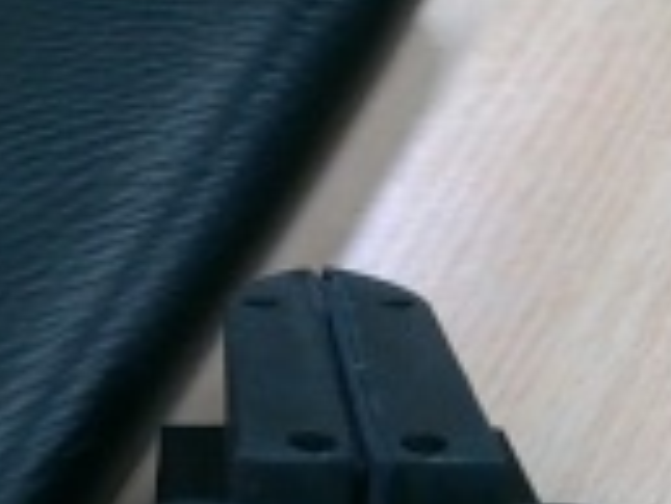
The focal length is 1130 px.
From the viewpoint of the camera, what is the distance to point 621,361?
0.465ft

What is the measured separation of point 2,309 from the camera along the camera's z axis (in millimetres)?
126

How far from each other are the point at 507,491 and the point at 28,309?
6.6 centimetres

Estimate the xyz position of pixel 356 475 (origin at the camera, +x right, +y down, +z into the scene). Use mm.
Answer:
(1, 16, 79)

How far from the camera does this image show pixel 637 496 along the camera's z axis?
13.2 cm

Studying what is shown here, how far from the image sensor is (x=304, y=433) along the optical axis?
0.269ft

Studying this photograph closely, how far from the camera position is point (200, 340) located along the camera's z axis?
11.9cm

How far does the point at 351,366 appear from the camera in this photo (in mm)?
92

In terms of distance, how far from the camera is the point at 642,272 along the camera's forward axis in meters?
0.149

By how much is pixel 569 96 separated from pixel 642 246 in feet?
0.087

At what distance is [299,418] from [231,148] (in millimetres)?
62

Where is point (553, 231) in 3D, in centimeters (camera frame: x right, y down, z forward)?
(2.8, -0.3, 15.3)

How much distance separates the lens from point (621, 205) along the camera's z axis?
15.5 centimetres

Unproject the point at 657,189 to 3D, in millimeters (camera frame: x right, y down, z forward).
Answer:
(42, -8, 156)

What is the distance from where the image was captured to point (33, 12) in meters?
0.152
